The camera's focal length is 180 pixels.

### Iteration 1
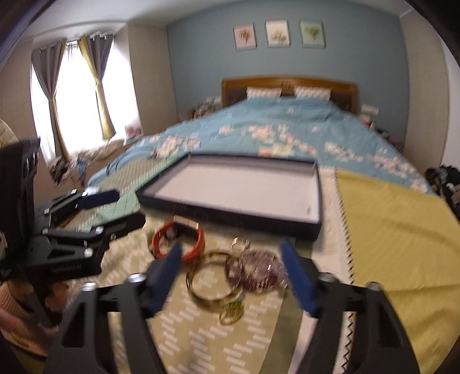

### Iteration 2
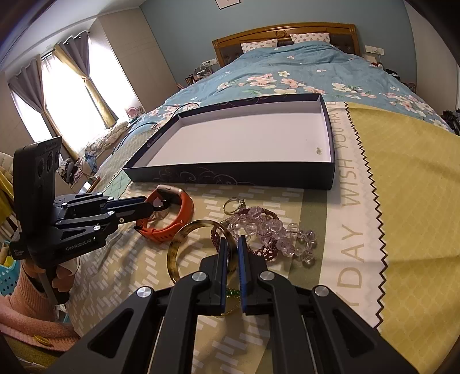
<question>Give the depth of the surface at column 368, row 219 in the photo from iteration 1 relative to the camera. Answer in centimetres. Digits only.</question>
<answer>20.8</answer>
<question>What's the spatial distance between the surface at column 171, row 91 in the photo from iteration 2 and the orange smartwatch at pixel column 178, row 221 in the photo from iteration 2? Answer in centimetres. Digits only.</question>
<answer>299.5</answer>
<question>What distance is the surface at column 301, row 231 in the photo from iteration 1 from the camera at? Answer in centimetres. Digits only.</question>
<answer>19.6</answer>
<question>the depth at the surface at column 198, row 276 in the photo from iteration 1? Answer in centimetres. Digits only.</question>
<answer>17.7</answer>
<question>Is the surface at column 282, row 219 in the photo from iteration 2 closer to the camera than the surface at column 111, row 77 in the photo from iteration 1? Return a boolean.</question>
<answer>true</answer>
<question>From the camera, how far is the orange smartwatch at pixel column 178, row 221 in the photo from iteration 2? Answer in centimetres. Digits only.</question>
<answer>16.2</answer>
